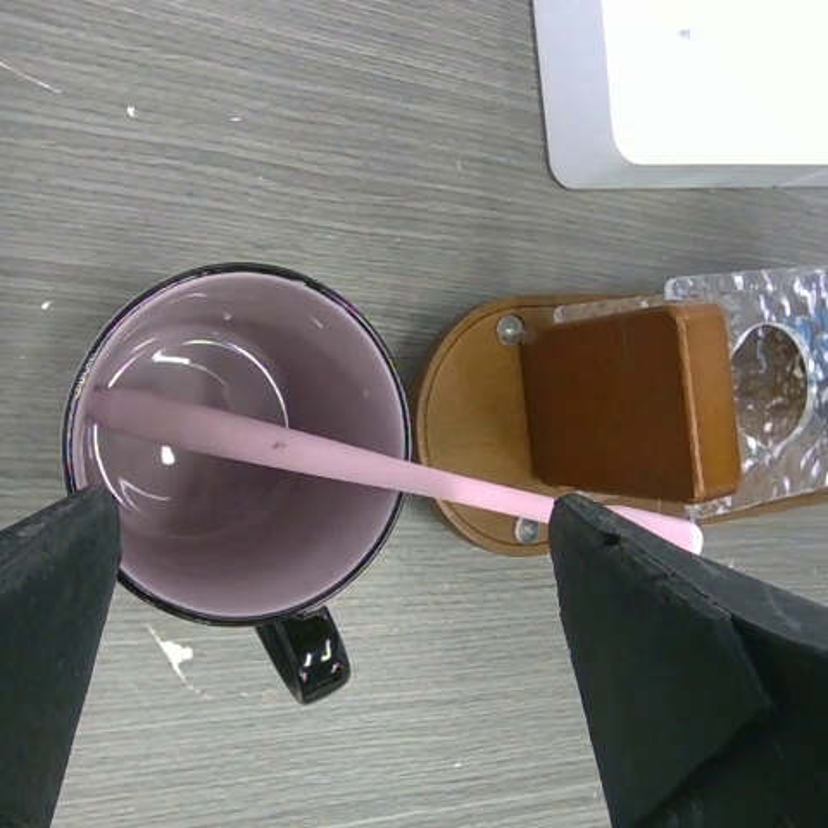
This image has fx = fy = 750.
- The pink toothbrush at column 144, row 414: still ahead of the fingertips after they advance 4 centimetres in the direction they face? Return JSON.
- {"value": true}
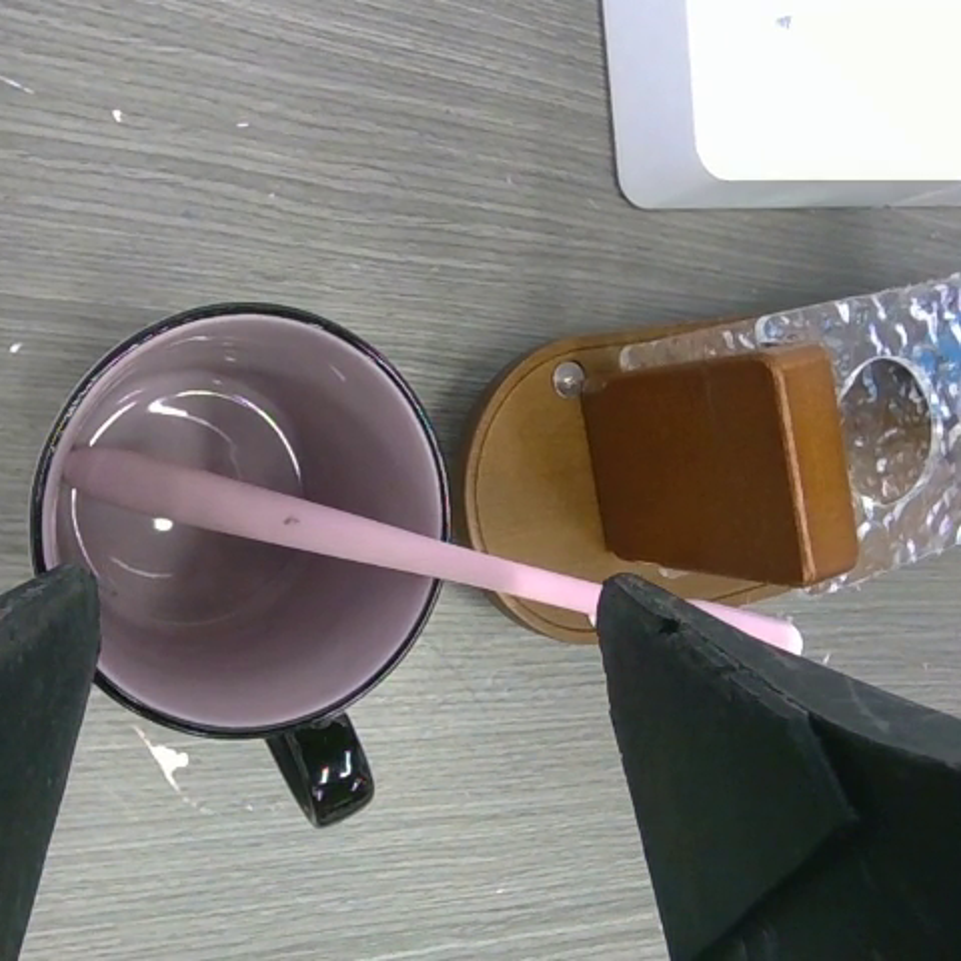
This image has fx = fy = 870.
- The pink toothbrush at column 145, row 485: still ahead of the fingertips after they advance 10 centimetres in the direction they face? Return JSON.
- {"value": false}
